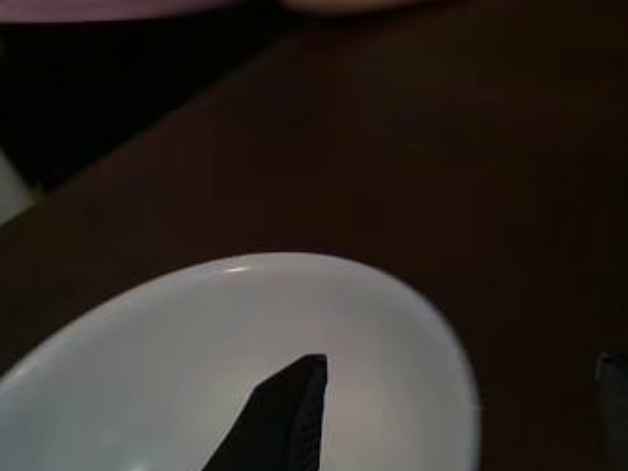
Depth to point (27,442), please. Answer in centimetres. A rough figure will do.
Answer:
roughly 23 centimetres
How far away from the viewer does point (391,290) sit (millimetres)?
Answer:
roughly 209 millimetres
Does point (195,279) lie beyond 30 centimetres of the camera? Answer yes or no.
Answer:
no
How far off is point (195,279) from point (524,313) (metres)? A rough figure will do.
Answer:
roughly 0.11 metres
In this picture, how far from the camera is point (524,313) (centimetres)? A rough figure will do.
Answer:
roughly 26 centimetres
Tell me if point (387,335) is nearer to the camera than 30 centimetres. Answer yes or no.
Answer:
yes
